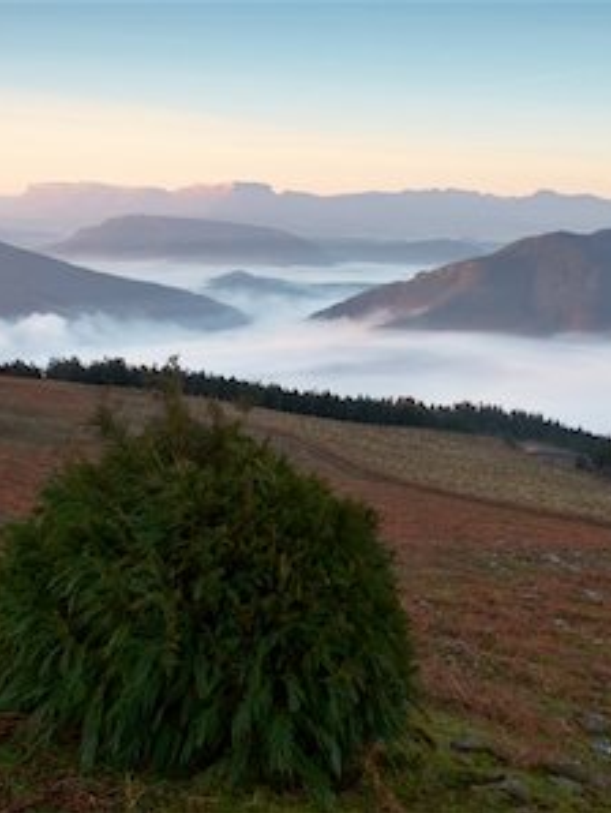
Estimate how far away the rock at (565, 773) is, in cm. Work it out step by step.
Opposite edges: (536, 766), (595, 782)
Physical size ≈ 38.7 cm
Size in the image = √((595 − 536)² + (782 − 766)²) = 61 px
Focal length ≈ 1070 px
Distance = focal length × physical size / size in the image = 1070 × 38.7 / 61 = 678.8 cm
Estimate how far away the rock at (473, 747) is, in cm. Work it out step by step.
Opposite edges: (448, 747), (503, 755)
Physical size ≈ 34.7 cm
Size in the image = √((503 − 448)² + (755 − 747)²) = 56 px
Distance = focal length × physical size / size in the image = 1070 × 34.7 / 56 = 663.0 cm
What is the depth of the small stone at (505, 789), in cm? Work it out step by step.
Opposite edges: (489, 783), (529, 801)
Physical size ≈ 25.1 cm
Size in the image = √((529 − 489)² + (801 − 783)²) = 44 px
Distance = focal length × physical size / size in the image = 1070 × 25.1 / 44 = 610.4 cm
